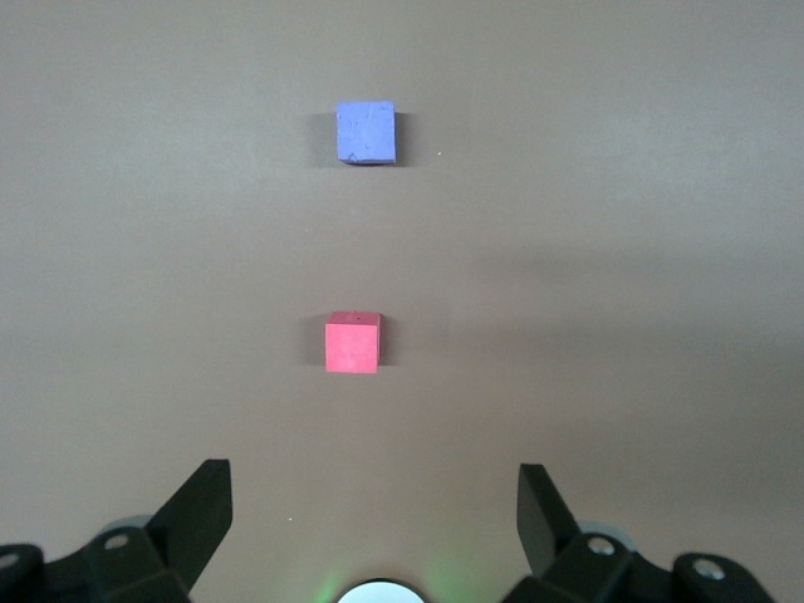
To land the fingertips on the purple-blue block at pixel column 367, row 137, translate the gripper 3.1 cm to the left, 21.0 cm up and 37.1 cm forward.
Measured against the claw, the pinkish-red cube at pixel column 353, row 332 lies left.
